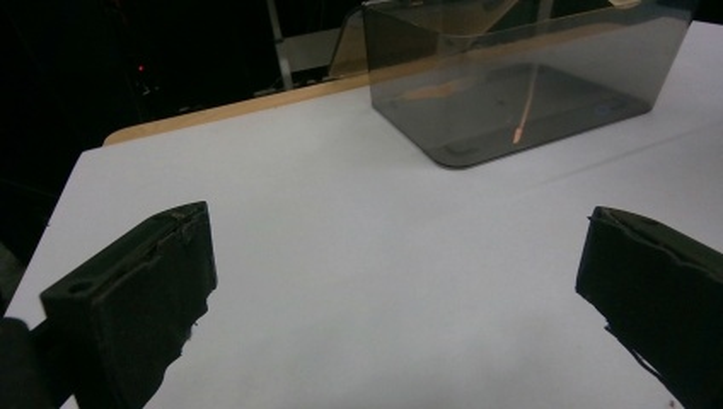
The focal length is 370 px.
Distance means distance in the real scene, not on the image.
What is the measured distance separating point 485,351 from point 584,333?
0.048 meters

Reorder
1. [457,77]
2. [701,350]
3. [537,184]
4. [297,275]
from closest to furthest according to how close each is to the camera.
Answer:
[701,350], [297,275], [457,77], [537,184]

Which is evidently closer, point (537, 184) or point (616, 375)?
point (616, 375)

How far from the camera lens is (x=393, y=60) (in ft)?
0.993

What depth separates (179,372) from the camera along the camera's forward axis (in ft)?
0.559

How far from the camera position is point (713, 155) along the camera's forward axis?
0.888 feet

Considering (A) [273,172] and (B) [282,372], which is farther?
(A) [273,172]

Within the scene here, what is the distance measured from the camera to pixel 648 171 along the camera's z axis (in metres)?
0.262

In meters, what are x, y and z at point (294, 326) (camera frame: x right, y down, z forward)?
(-0.033, 0.062, 0.185)

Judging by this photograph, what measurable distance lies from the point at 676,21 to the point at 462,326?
28.5 centimetres

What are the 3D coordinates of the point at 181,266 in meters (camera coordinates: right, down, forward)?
(-0.038, 0.013, 0.078)

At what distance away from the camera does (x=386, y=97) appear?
34.0 cm

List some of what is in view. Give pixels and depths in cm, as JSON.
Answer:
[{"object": "bin", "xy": [519, 94], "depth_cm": 26.0}]

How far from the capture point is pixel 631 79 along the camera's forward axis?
11.49 inches

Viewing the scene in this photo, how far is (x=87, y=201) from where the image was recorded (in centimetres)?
28.8

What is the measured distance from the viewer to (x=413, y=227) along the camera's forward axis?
0.773 feet

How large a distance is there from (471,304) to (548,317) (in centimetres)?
3.6

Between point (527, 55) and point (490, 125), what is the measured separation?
0.051 m
